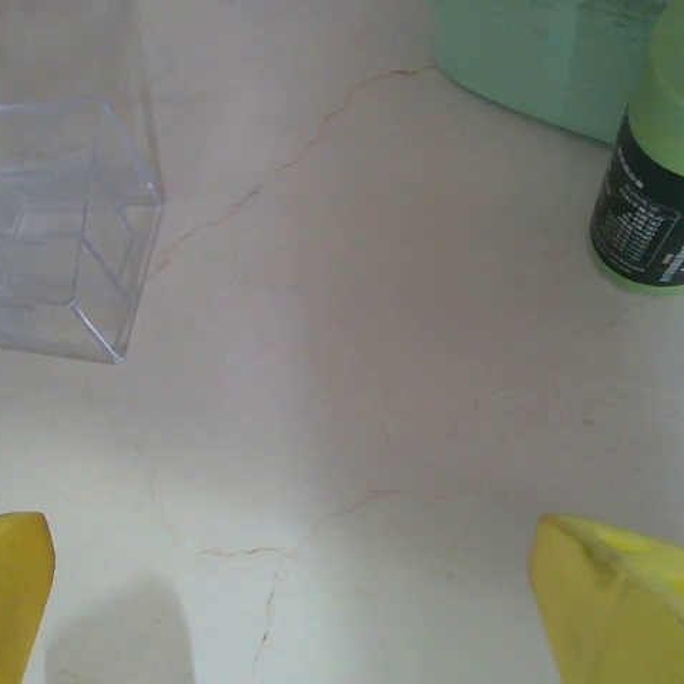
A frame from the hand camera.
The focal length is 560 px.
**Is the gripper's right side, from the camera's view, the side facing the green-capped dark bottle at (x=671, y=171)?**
yes

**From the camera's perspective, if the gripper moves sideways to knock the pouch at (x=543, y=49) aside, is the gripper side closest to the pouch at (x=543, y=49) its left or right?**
right

